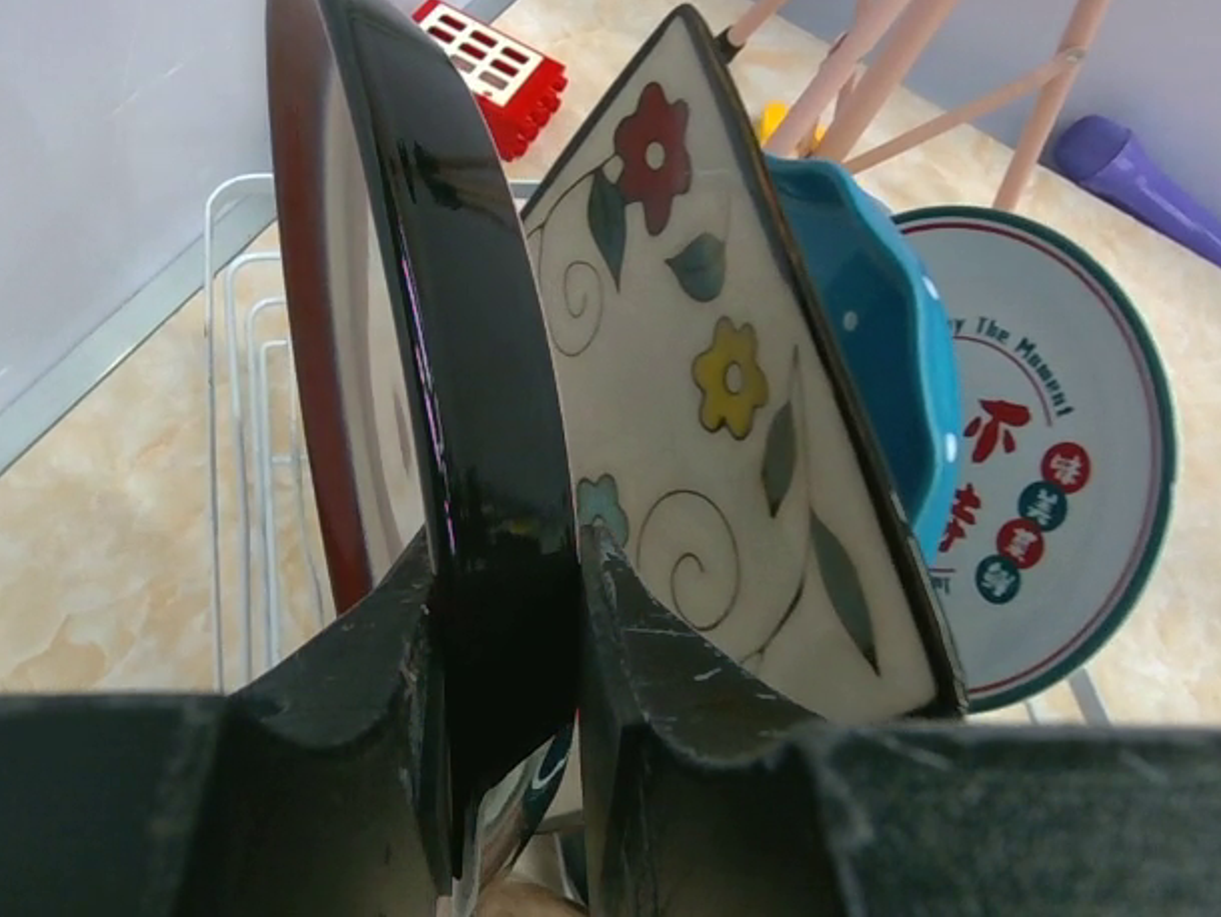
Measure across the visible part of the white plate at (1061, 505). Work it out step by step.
Physical size ≈ 16.1 cm
Edges: (1027, 220), (1065, 675)
Size in the image = √((1065 − 1027)² + (675 − 220)²) = 457 px
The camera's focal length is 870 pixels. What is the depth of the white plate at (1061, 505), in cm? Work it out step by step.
Depth = focal length × physical size ÷ size in the image = 870 × 16.1 ÷ 457 = 30.6 cm
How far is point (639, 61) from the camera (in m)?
0.275
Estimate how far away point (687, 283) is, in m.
0.259
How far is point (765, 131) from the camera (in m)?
0.575
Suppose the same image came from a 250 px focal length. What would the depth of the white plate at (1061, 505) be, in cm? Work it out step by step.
Depth = focal length × physical size ÷ size in the image = 250 × 16.1 ÷ 457 = 8.8 cm
